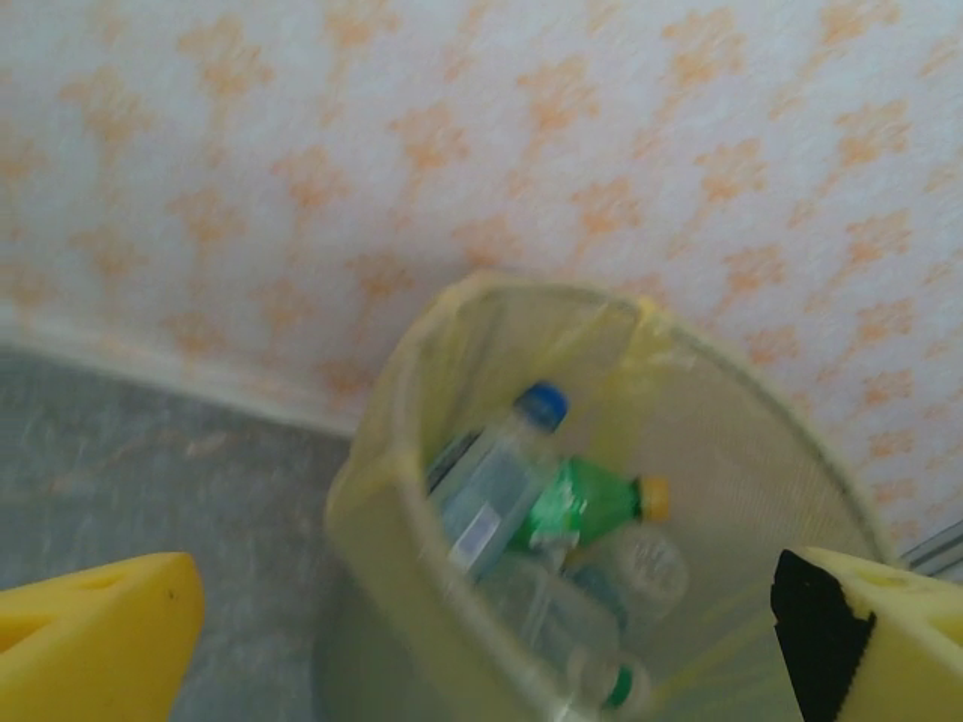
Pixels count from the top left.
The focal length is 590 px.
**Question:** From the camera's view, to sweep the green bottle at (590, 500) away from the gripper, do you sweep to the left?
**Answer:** no

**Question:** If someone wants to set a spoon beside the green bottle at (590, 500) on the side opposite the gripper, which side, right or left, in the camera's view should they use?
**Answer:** right

